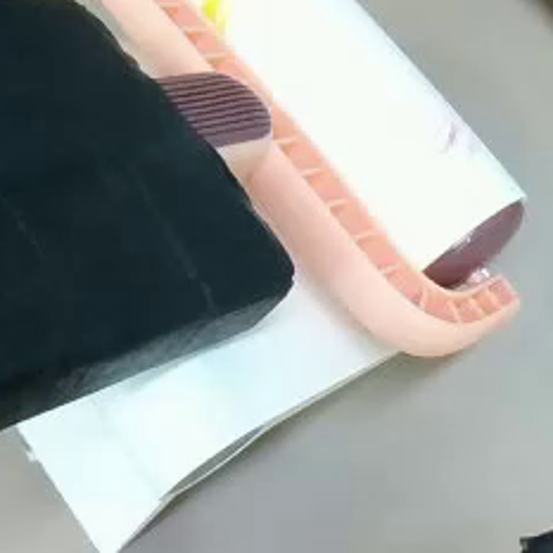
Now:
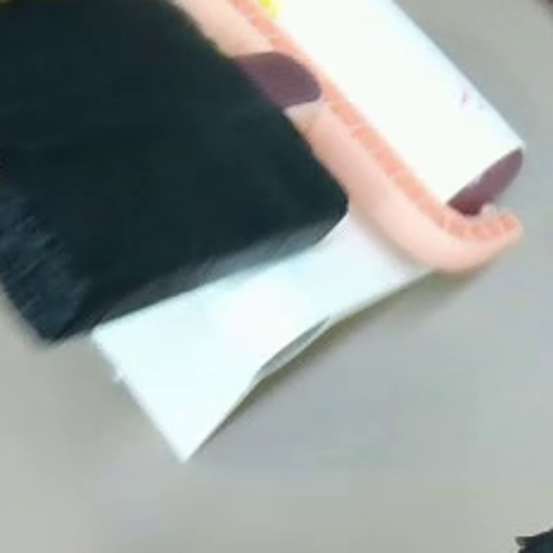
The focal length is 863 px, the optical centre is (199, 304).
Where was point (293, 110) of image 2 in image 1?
[231, 150]
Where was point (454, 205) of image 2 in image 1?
[433, 274]
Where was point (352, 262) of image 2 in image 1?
[302, 343]
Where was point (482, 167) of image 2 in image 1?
[471, 226]
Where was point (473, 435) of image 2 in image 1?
[450, 542]
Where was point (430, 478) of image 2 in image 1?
out of view
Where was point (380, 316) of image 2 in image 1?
[344, 397]
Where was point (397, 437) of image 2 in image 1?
[359, 542]
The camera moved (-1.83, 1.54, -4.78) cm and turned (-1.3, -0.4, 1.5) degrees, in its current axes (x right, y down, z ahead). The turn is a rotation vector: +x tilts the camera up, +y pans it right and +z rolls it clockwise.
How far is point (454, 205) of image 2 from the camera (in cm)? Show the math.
Match in image 1: (433, 274)
Lens distortion: too large to triangulate
Estimated depth ≈ 23.7 cm
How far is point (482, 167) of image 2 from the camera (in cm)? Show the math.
Match in image 1: (471, 226)
Lens distortion: too large to triangulate
Estimated depth ≈ 23.1 cm
